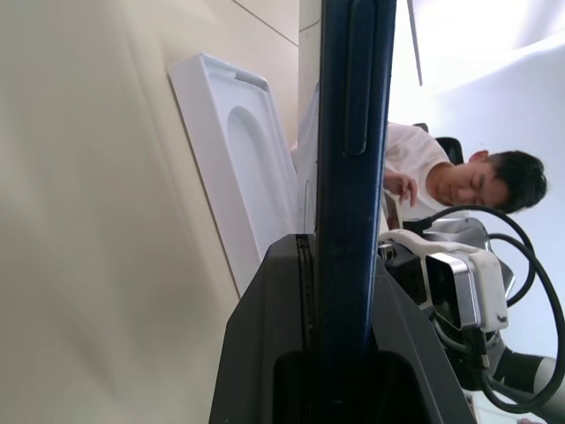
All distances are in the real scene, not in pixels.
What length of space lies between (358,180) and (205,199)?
0.210m

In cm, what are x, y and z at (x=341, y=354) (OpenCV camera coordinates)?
(1.0, 2.4, 5.9)

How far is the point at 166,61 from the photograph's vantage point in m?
0.253

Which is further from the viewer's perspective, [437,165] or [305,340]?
[437,165]

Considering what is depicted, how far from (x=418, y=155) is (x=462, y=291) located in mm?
861

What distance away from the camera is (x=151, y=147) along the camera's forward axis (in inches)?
8.62

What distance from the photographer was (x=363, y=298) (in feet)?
0.192

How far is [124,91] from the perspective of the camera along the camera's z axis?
209mm

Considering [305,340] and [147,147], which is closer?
[305,340]

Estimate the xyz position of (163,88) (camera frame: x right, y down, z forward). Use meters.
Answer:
(-0.084, -0.088, 0.242)

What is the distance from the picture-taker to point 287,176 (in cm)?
37.6

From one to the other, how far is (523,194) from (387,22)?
3.461 feet

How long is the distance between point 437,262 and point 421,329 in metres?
0.159

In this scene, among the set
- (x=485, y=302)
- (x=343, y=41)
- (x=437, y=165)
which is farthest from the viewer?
(x=437, y=165)

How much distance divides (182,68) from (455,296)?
0.233m

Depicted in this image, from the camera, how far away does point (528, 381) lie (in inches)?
13.99

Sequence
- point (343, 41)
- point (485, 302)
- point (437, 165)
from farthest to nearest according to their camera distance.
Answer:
1. point (437, 165)
2. point (485, 302)
3. point (343, 41)

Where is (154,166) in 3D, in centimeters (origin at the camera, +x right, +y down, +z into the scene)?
(-8.0, -3.0, 21.7)

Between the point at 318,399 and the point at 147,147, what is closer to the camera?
the point at 318,399

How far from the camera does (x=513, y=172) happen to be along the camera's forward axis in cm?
91.3

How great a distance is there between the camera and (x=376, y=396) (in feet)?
0.201

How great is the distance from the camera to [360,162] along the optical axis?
0.187ft

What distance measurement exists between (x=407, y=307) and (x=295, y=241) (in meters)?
0.029
